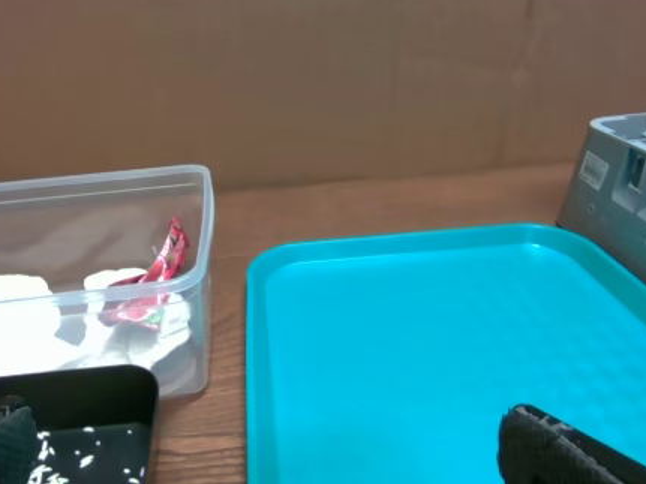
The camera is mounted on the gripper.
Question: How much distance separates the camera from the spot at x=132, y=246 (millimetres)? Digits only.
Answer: 422

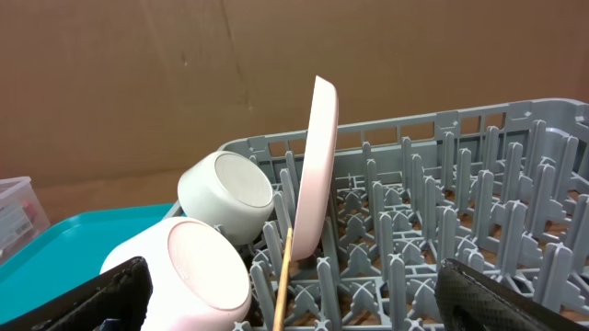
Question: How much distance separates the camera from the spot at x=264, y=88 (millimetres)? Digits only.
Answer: 585

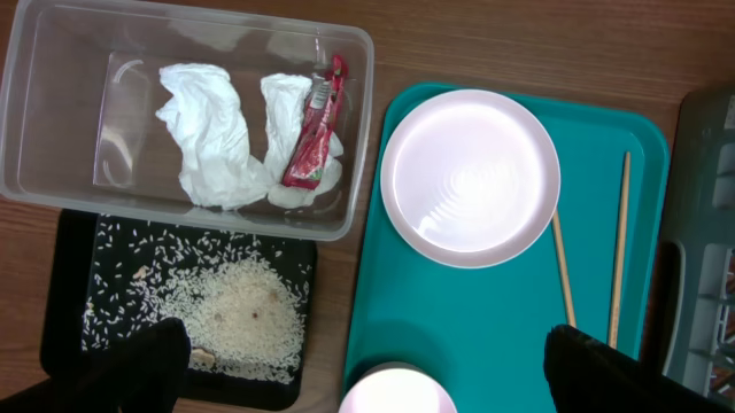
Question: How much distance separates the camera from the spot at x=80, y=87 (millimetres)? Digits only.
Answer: 383

